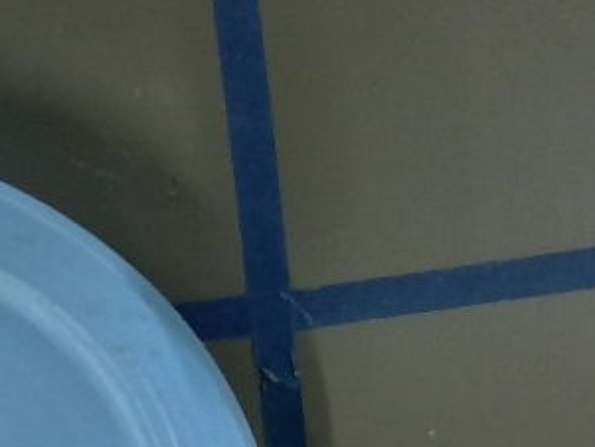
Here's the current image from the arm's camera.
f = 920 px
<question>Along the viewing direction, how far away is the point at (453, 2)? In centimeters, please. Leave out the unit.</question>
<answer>20.2</answer>
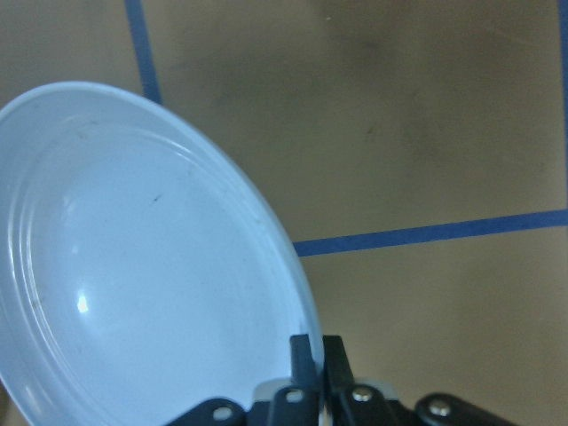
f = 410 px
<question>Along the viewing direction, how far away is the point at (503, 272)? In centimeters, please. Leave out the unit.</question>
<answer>24.8</answer>
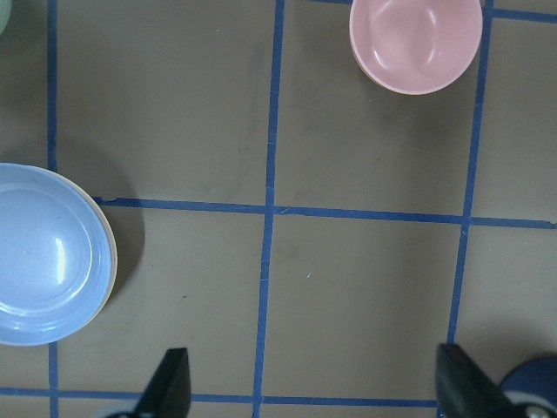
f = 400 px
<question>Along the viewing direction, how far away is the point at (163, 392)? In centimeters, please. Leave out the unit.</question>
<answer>11.6</answer>
